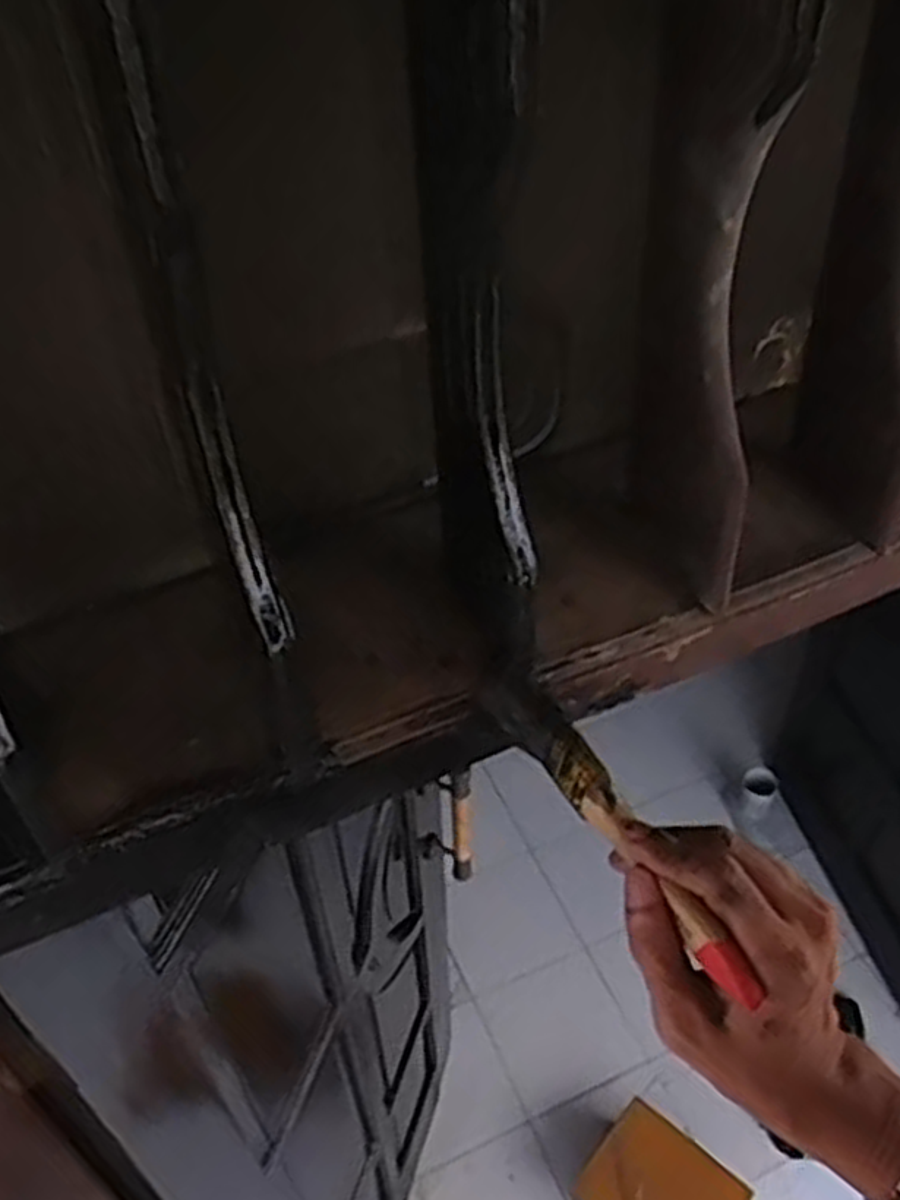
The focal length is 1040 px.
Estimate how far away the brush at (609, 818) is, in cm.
42.7
